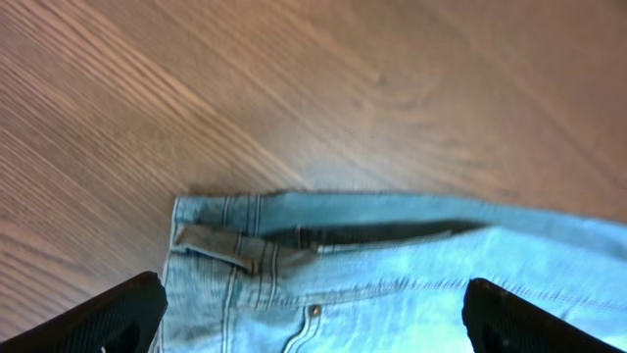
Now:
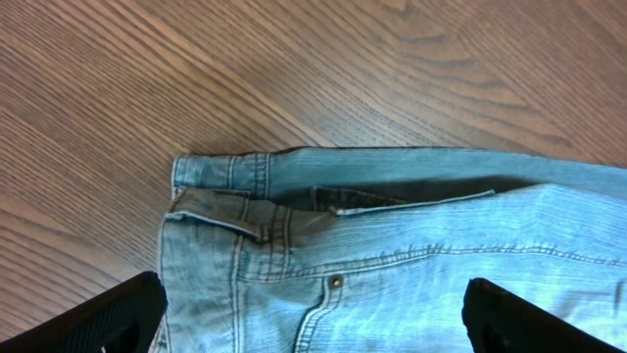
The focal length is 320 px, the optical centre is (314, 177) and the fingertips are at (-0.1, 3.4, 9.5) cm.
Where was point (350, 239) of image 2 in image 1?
[328, 273]
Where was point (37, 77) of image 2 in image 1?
[61, 120]
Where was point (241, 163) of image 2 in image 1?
[235, 203]
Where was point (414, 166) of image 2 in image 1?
[385, 209]
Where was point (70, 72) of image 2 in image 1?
[91, 117]
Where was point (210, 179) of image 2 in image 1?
[206, 217]
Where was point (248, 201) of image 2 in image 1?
[241, 237]
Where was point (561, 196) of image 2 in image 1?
[506, 237]
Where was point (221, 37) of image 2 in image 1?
[226, 95]
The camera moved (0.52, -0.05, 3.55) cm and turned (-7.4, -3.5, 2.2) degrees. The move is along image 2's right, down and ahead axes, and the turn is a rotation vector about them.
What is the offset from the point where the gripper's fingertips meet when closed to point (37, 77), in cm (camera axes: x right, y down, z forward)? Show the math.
In image 1: (61, 120)
Lens distortion: small
Without the rotation = (61, 120) rotated by (7.4, 3.5, -2.2) degrees = (82, 89)
Disparity in x = 82 - 37 = 45 px
Pixels from centre = 82 - 314 = -232 px
Depth = (focal length × move right - pixels from centre × move ahead) / disparity = (320 × 0.52 - (-232) × 3.55) / 45 = (166.4 - (-823.6)) / 45 = 990 / 45 = 22.0 cm
Right of the camera ≈ -19.3 cm
Down from the camera ≈ -6.9 cm
Offset = (right, down, depth) - fingertips = (-19.3, -6.9, 22.0) - (-0.1, 3.4, 9.5) = (-19.2, -10.3, 12.5) cm
Between the fingers? no
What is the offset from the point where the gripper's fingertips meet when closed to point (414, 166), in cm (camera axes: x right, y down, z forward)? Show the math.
In image 1: (385, 209)
Lens distortion: small
Without the rotation = (385, 209) rotated by (7.4, 3.5, -2.2) degrees = (406, 165)
Disparity in x = 406 - 414 = -8 px, too small to triangulate
Depth by eye ≈ 25.4 cm
Right of the camera = (x - centre x) × depth / focal length = (414 - 314) × 25.4 / 320 = 7.9 cm
Down from the camera = (y - centre y) × depth / focal length = (166 - 177) × 25.4 / 320 = -0.9 cm
Offset = (right, down, depth) - fingertips = (7.9, -0.9, 25.4) - (-0.1, 3.4, 9.5) = (8.0, -4.3, 15.9) cm
Between the fingers? no
